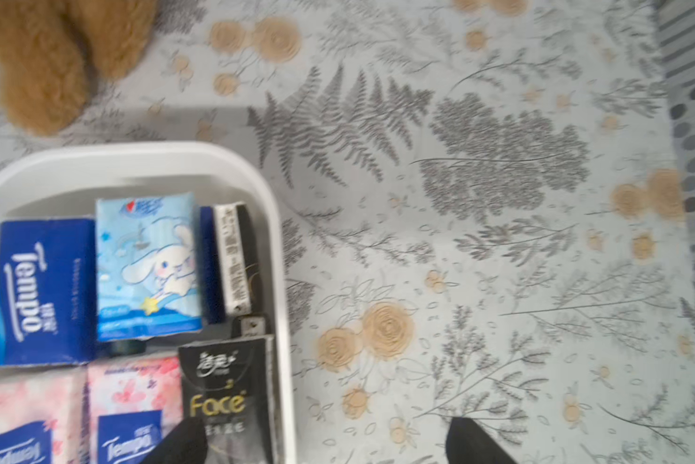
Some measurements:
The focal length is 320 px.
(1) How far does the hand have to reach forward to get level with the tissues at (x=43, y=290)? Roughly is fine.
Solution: 7 centimeters
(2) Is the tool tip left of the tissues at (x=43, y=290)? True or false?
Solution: false
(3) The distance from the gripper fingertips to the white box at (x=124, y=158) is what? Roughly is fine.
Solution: 17 centimeters
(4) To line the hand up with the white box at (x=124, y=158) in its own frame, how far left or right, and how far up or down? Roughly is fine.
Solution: left: 11 centimeters / up: 5 centimeters
